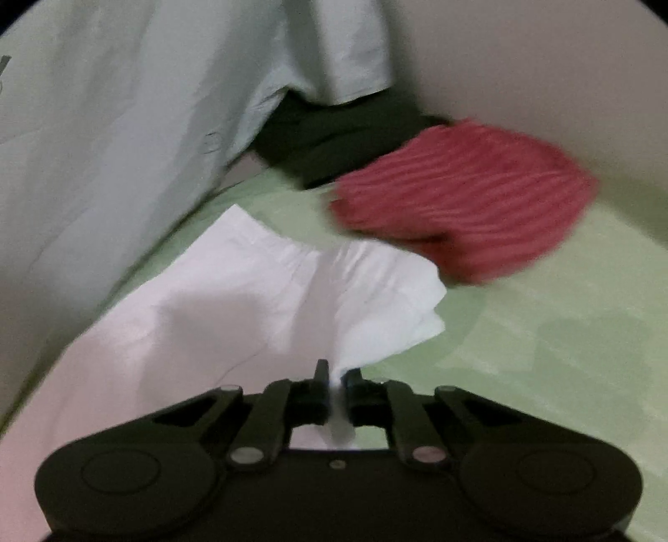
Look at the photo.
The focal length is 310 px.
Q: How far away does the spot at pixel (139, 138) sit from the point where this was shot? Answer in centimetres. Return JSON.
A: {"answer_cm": 24.4}
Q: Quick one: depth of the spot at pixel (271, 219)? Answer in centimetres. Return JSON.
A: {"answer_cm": 32.5}
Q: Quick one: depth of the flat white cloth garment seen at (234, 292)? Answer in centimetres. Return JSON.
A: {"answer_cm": 25.1}
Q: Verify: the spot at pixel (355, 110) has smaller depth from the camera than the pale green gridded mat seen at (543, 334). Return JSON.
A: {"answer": false}
